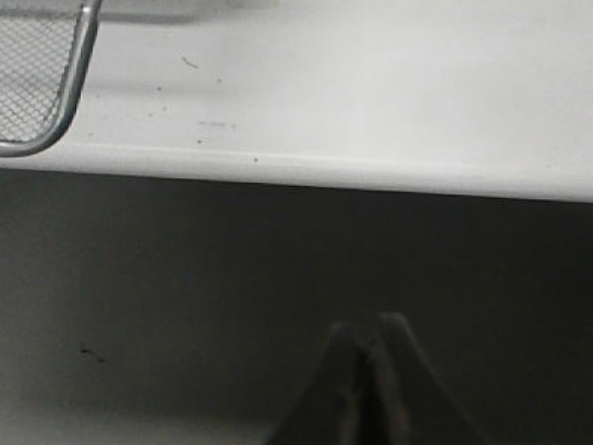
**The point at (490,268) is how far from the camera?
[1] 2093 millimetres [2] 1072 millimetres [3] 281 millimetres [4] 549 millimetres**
2

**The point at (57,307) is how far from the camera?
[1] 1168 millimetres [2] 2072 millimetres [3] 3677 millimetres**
1

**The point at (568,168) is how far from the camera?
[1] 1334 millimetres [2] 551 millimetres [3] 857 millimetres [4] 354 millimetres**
4

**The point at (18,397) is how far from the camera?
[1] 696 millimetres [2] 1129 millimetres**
2

